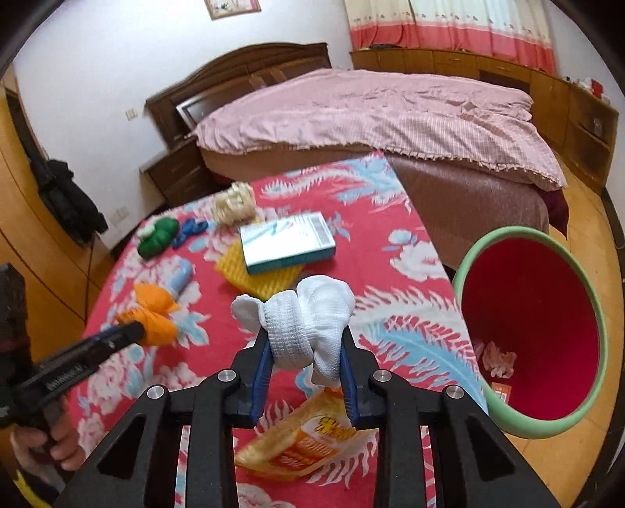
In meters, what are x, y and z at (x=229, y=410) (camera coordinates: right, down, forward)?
(-0.025, 0.046, 0.064)

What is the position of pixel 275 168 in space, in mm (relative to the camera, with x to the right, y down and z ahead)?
(-140, -433, 986)

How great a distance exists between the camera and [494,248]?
0.225 m

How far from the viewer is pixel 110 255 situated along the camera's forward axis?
1.502m

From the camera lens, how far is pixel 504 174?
0.387 m

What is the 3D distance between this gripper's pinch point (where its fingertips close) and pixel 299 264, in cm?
11.4

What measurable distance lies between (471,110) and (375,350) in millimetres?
915

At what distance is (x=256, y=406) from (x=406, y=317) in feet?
0.499

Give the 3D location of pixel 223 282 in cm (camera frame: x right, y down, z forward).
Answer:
(-9.8, 1.8, 27.0)

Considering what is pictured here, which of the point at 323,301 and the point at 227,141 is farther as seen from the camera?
the point at 227,141

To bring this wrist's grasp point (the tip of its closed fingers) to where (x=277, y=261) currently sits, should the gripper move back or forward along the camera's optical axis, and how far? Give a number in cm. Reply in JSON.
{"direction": "forward", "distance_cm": 9.2}

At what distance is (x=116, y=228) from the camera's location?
4.881 feet

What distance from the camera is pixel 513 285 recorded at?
0.257m

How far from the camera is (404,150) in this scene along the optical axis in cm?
56.1

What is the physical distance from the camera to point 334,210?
0.999 feet

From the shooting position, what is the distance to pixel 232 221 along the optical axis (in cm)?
33.3

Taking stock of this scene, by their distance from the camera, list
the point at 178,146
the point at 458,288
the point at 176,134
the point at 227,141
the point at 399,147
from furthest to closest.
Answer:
the point at 176,134 → the point at 178,146 → the point at 227,141 → the point at 399,147 → the point at 458,288

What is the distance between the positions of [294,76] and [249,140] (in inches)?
61.12

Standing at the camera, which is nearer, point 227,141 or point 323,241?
point 323,241

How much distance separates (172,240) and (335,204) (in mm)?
280

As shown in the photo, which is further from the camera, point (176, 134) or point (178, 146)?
point (176, 134)

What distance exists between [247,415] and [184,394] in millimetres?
25

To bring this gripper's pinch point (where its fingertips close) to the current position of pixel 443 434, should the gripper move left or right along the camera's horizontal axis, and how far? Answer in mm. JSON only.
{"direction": "right", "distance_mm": 42}

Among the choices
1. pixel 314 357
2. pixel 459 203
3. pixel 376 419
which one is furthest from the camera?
pixel 459 203

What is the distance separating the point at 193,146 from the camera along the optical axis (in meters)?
1.393

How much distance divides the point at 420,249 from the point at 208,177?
1.720 m

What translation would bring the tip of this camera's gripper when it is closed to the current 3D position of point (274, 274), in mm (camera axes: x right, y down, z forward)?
(-33, -29, 102)
